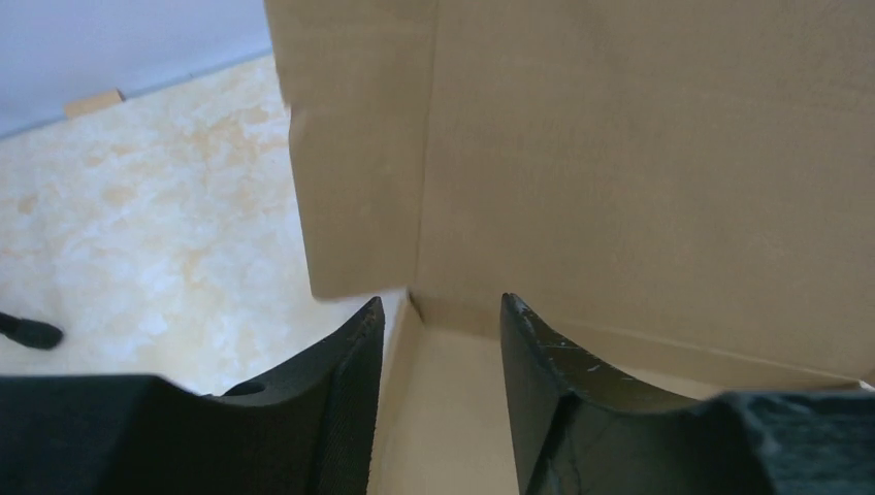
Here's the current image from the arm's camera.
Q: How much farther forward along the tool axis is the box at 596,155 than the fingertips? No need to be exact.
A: 6 cm
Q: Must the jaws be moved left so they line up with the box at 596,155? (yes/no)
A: no
